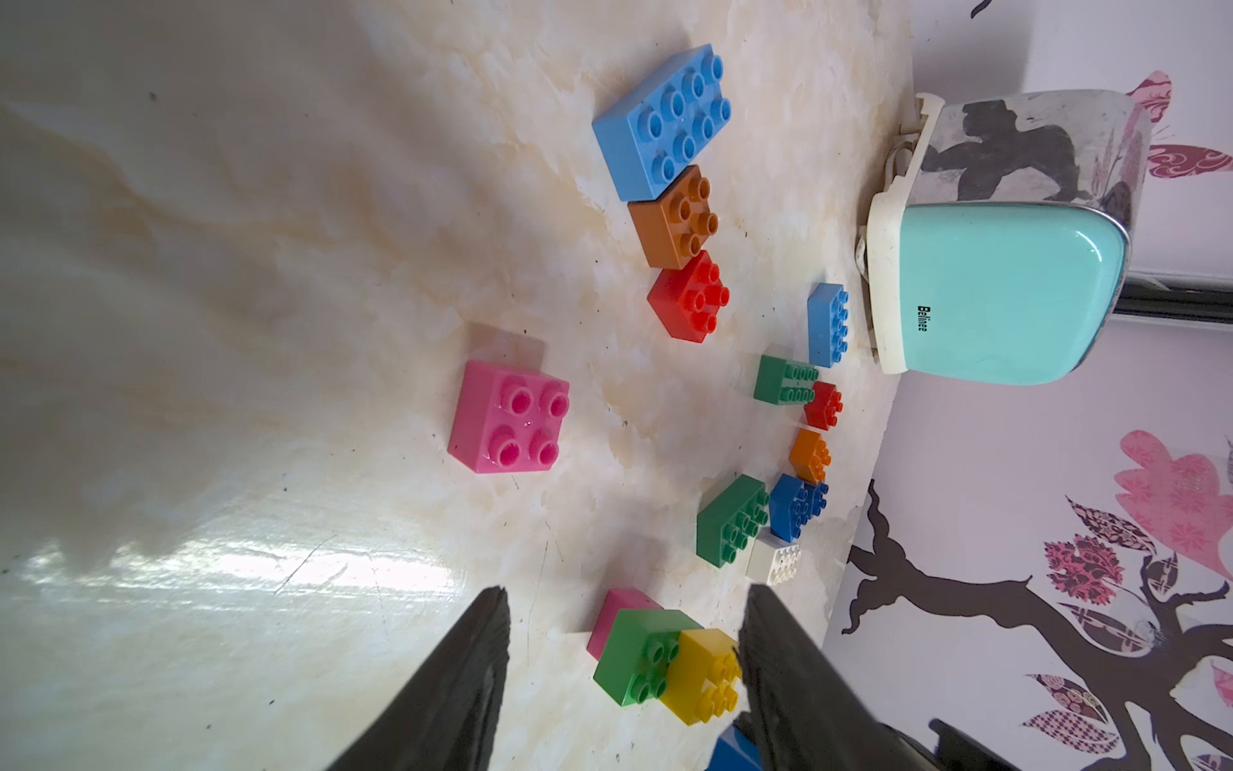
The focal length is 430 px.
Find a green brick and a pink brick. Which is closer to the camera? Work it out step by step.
Green brick: at (639, 651), depth ≈ 19.4 cm
Pink brick: at (511, 403), depth ≈ 13.2 cm
Compare the depths: 13.2 < 19.4
Answer: pink brick
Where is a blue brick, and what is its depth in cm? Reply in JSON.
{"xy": [670, 116], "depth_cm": 16.3}
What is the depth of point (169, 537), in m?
0.10
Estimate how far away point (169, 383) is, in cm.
9.4
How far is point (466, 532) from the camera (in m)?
0.16
